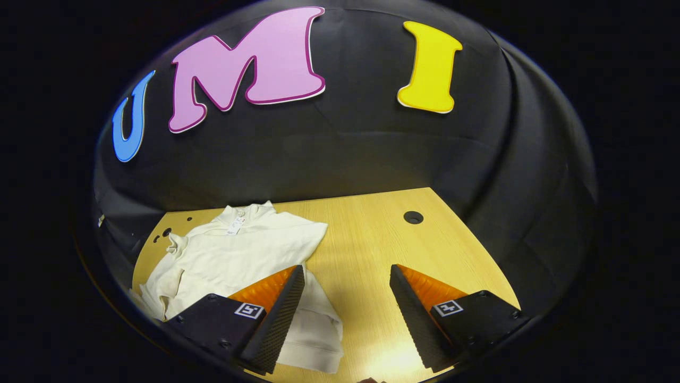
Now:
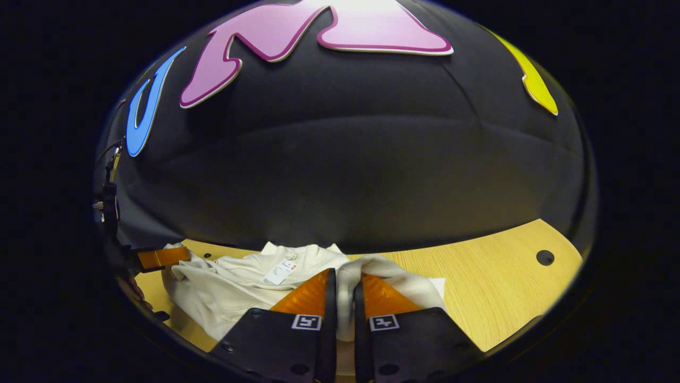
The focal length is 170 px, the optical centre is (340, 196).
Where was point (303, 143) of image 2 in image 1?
[245, 152]
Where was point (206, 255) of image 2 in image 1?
[188, 219]
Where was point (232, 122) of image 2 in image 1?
[208, 142]
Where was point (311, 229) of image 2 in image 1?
[255, 191]
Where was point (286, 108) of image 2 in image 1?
[235, 137]
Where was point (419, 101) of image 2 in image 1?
[297, 128]
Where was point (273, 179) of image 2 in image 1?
[233, 168]
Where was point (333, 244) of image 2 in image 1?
[268, 201]
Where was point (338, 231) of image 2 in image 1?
[269, 191]
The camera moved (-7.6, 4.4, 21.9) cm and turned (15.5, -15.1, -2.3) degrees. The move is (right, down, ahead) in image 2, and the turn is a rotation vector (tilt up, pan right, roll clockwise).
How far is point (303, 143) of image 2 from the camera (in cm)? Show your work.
In image 1: (245, 152)
Lens distortion: too large to triangulate
Estimated depth ~ 17.5 cm
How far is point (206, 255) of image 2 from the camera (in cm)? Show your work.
In image 1: (188, 219)
Lens distortion: too large to triangulate
Estimated depth ~ 29.9 cm
